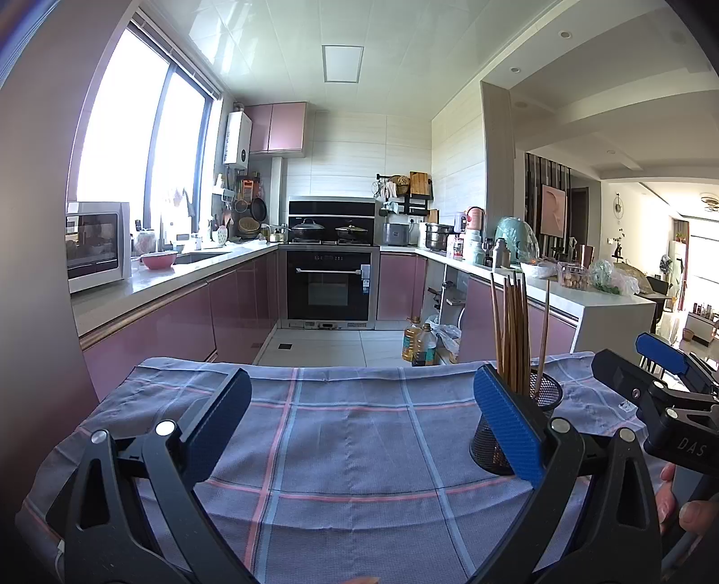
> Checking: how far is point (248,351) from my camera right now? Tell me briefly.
Point (248,351) sits about 1.6 m away.
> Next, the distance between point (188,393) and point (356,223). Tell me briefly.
~2.5 m
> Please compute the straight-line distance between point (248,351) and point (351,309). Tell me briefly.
1.1 m
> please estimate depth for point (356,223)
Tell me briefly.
It's about 2.7 m away.
